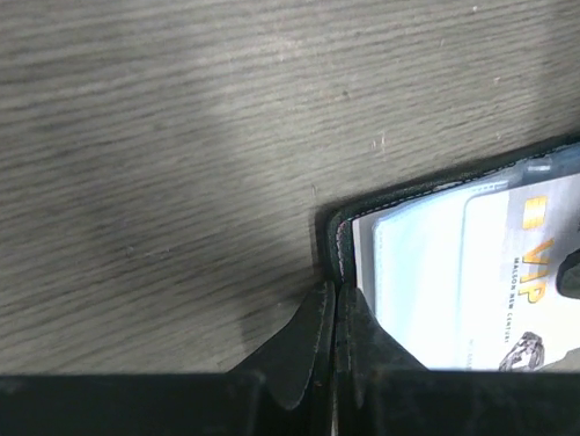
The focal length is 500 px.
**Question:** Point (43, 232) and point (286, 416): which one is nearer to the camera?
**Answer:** Point (286, 416).

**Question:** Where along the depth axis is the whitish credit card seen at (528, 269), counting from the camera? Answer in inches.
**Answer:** ~6.7 in.

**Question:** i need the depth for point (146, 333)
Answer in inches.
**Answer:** ~5.2 in.

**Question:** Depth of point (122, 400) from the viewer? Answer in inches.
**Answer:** ~1.3 in.

